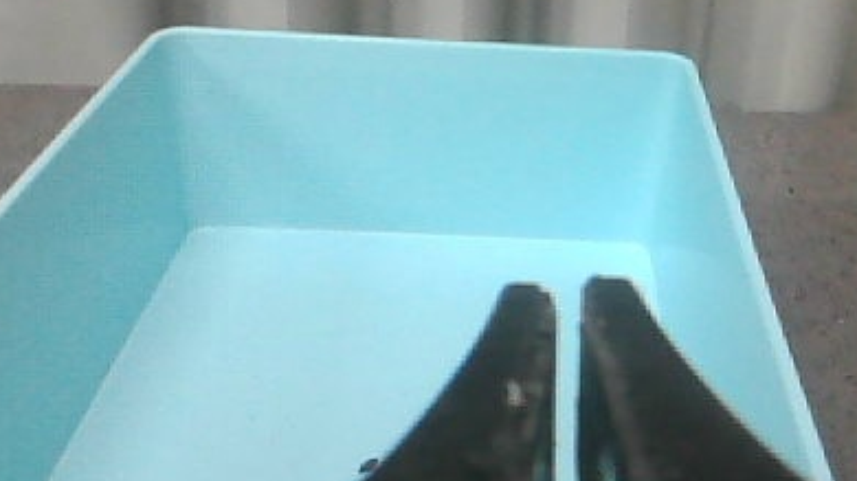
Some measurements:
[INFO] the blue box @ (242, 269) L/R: left
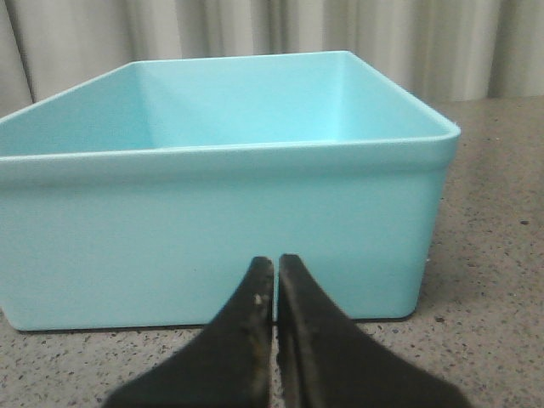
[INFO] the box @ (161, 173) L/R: left
